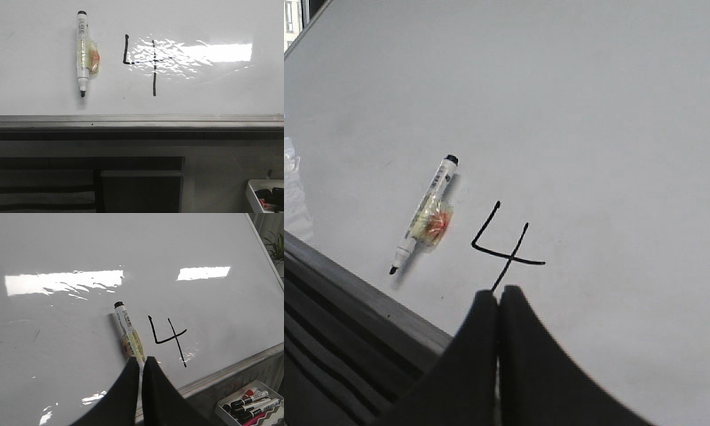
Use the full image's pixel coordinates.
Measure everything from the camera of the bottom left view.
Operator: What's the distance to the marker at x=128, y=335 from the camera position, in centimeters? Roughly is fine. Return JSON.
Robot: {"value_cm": 31}
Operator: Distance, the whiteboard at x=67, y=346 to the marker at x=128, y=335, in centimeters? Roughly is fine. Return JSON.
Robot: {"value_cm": 8}
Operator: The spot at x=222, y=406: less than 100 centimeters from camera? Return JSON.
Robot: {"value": true}
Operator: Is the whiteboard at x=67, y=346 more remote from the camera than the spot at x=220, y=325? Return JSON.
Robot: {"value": false}
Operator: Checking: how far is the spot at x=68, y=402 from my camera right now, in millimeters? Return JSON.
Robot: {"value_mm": 257}
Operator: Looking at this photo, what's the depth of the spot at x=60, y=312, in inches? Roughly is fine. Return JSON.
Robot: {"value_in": 11}
